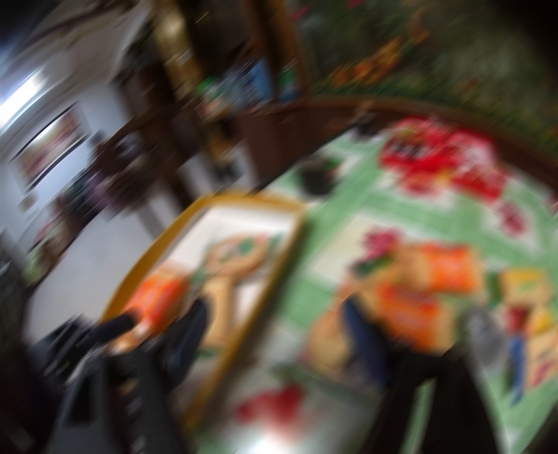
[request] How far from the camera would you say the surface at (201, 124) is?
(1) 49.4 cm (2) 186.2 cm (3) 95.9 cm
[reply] (2) 186.2 cm
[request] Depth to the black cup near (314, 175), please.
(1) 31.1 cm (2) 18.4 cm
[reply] (1) 31.1 cm
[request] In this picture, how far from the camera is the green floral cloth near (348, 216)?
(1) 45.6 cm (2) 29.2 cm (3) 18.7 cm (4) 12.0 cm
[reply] (2) 29.2 cm
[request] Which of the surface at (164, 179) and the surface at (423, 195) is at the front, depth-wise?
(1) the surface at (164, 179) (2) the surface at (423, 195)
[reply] (2) the surface at (423, 195)
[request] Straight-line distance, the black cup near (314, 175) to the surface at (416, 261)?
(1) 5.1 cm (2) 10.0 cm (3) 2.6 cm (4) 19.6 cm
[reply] (4) 19.6 cm
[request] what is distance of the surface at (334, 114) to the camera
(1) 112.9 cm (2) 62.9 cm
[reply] (1) 112.9 cm
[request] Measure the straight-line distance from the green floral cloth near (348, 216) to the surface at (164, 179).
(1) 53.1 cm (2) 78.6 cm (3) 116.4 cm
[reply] (2) 78.6 cm
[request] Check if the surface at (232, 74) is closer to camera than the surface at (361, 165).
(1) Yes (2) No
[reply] (2) No
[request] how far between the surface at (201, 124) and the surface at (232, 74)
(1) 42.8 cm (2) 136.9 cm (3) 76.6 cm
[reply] (3) 76.6 cm
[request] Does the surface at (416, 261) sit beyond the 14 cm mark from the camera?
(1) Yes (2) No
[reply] (1) Yes
